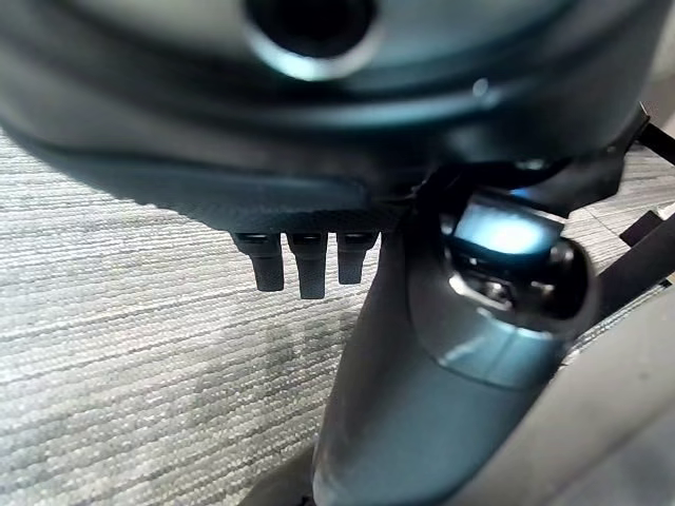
What margin of depth does the surface at 495,446 have over the surface at 407,45?
Approximately 23 mm.

depth from camera for the surface at 222,149
Somewhere near 55 mm.

how far away is the surface at 513,419 from the surface at 495,446
Roughly 10 mm.

Could you tell me how far apart the surface at 571,362 and the surface at 407,45 really are?
About 164 mm apart.

Checking: how far is the surface at 609,453 from my camera right now?
Its depth is about 105 mm.

Going by depth from the camera, is the surface at 571,362 the nearer one relative to the surface at 513,419? (yes/no)
no

